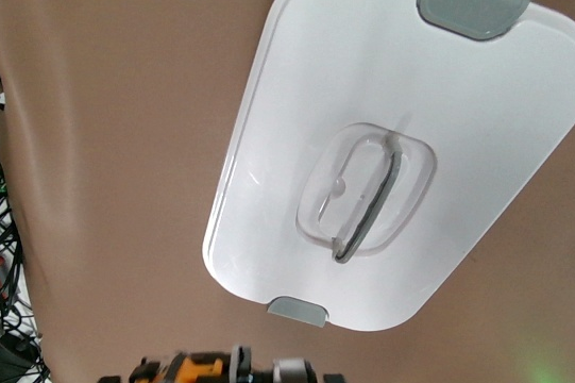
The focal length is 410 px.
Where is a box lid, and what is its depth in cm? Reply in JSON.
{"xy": [278, 173], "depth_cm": 34.7}
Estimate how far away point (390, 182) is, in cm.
30.4
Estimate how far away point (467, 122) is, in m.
0.30
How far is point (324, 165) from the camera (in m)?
0.34
